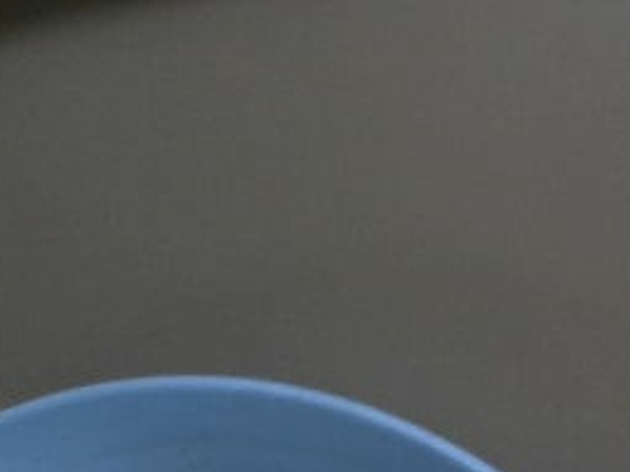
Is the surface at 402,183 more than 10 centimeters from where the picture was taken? Yes
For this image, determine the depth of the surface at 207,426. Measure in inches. Approximately 9.3 inches
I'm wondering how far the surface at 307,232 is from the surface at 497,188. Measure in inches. Approximately 1.7 inches
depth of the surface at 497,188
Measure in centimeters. Approximately 24.6 centimeters
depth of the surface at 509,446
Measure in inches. Approximately 9.5 inches
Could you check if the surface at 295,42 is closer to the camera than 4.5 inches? No
